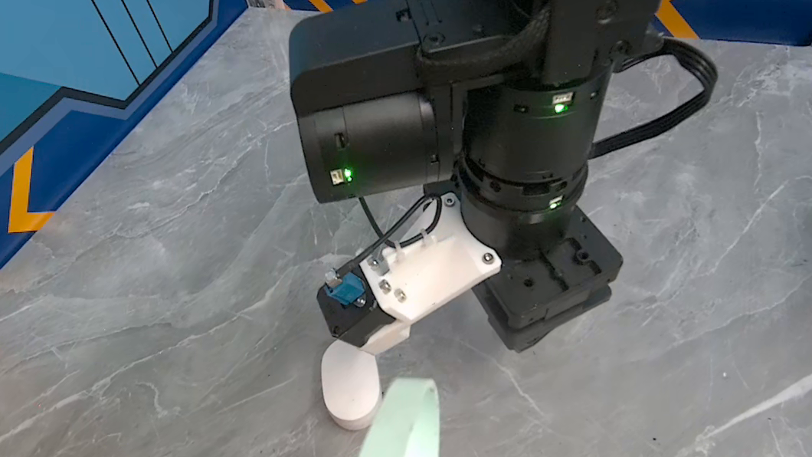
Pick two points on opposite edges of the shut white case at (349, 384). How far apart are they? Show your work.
Physical span ≈ 4.2 cm
Edges: (321, 387), (380, 382)
Apparent span = √((380 - 321)² + (387 - 382)²) = 59 px
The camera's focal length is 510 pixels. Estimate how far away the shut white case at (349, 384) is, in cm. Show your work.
Distance from the camera = focal length × physical span / apparent span = 510 × 4.2 / 59 = 36.3 cm
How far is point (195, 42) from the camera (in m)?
0.758
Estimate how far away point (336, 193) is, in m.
0.212
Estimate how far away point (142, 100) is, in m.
0.694
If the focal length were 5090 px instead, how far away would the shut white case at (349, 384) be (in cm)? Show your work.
Distance from the camera = focal length × physical span / apparent span = 5090 × 4.2 / 59 = 362.3 cm
